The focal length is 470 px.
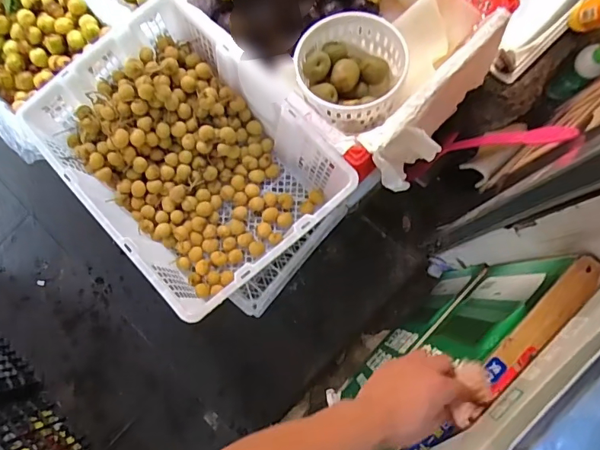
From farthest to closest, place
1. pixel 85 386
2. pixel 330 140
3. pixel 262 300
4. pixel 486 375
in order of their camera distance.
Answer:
pixel 85 386
pixel 262 300
pixel 330 140
pixel 486 375

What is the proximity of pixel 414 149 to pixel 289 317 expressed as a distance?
1.921ft

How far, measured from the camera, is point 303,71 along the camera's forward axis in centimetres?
81.6

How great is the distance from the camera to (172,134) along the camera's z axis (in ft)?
2.815

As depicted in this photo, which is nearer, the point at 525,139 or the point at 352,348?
the point at 525,139

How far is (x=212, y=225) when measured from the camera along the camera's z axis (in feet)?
2.875

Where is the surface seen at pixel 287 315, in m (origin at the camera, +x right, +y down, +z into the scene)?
(-0.034, 0.236, 1.203)

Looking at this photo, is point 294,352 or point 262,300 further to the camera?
point 294,352

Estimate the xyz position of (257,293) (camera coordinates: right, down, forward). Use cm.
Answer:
(-8.1, 13.1, 88.4)

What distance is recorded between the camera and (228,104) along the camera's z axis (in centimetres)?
87.4

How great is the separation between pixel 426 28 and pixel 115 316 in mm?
983

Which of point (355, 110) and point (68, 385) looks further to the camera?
point (68, 385)

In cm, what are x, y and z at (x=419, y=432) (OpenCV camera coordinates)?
(11.8, 20.7, 46.6)

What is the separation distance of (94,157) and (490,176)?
0.840 m

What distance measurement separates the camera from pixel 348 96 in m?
0.812

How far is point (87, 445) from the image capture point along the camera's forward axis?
3.676 ft

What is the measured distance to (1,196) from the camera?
1.314 m

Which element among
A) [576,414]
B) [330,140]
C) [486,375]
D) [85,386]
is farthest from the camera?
[85,386]

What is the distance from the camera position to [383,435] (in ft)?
1.492

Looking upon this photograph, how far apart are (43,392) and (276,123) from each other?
0.945 m

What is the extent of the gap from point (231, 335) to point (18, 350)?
60.1 centimetres

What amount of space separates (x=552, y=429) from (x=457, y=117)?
799 millimetres

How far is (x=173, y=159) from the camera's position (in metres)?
0.866
